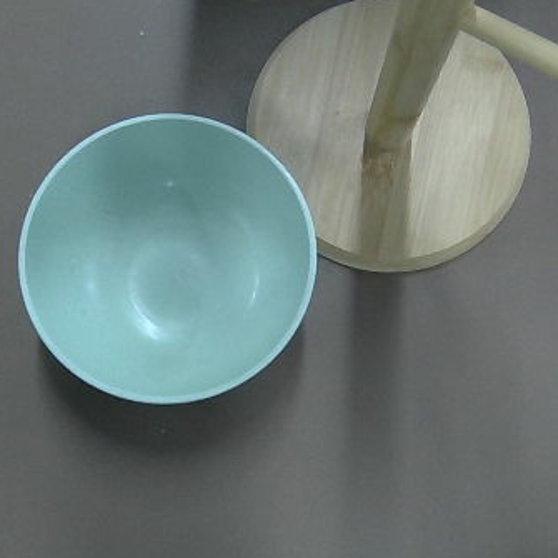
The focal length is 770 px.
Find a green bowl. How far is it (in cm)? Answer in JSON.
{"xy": [167, 257], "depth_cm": 39.3}
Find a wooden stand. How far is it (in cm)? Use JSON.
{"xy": [393, 114], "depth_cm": 35.5}
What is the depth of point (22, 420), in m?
0.390
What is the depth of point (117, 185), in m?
0.376
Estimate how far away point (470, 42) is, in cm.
41.0
